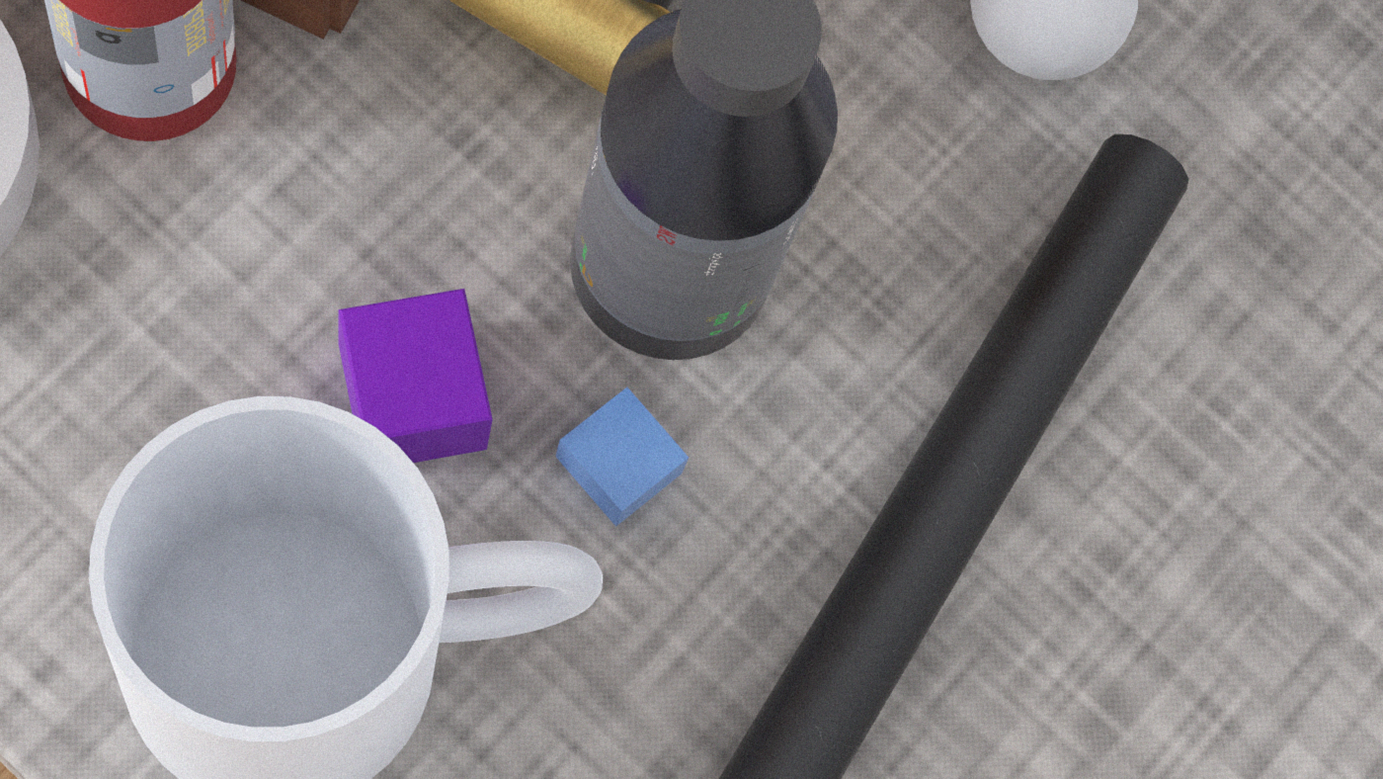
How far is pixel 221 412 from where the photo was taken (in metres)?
0.575

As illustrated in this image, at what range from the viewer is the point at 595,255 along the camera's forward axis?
651 millimetres

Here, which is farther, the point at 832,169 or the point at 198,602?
the point at 832,169

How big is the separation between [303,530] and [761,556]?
0.113 m

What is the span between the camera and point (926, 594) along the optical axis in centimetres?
64.8

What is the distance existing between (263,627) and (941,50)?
0.238 m

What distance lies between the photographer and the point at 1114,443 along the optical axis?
2.270 feet

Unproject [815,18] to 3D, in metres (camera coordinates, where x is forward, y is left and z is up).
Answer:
(0.563, -0.026, 0.078)

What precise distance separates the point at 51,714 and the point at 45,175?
138mm

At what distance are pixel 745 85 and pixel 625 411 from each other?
0.130 meters

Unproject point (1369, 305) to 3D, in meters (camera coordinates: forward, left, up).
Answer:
(0.714, -0.180, 0.022)

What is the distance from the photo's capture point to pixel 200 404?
2.180ft

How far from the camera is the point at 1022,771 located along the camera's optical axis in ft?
2.171

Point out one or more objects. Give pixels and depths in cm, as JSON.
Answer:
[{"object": "bottle", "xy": [701, 173], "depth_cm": 58.3}]

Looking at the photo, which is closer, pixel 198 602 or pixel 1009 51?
pixel 198 602

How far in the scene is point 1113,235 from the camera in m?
0.682

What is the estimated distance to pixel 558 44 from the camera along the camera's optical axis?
68.6 cm
